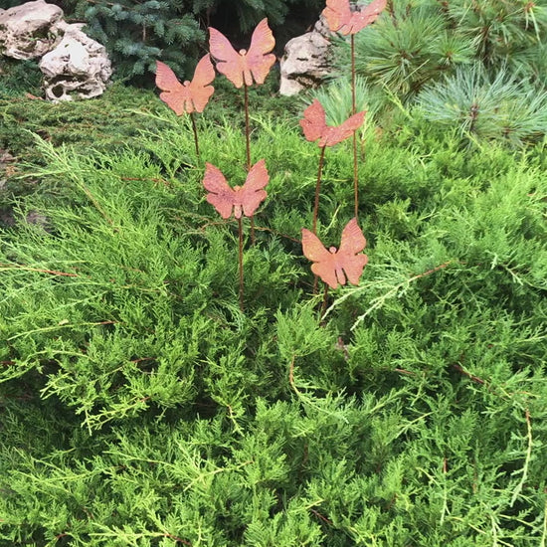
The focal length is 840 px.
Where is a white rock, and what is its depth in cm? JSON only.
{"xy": [76, 67], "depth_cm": 270.5}
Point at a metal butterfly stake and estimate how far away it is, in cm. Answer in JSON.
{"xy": [245, 69], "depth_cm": 155.9}
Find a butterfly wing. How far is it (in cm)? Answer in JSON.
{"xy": [261, 52], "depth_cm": 156.5}
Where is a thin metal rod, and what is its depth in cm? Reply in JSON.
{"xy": [355, 133], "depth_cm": 175.5}
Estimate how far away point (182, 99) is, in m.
1.63
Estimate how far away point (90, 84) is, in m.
2.74
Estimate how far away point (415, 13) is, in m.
2.31
